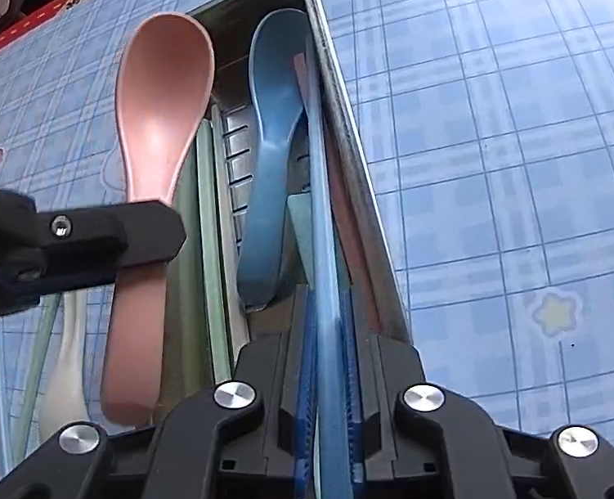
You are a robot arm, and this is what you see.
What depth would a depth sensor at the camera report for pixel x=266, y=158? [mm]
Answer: 209
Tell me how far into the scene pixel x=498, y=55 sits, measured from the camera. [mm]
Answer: 206
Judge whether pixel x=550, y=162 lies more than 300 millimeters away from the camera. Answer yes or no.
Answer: no
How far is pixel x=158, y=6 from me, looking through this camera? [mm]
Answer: 347
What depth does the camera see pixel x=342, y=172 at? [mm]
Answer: 165
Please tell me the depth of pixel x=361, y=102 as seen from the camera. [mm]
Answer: 227
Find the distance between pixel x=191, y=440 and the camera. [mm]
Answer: 75
